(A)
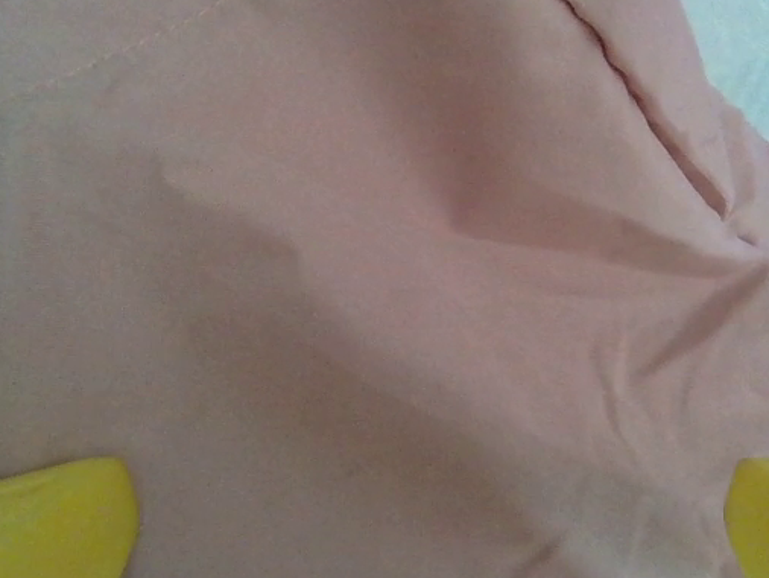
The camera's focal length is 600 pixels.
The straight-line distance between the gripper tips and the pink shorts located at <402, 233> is 5.3cm.
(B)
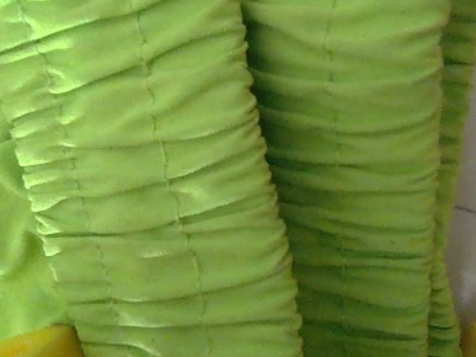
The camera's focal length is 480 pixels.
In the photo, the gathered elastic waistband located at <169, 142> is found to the left of the gripper.
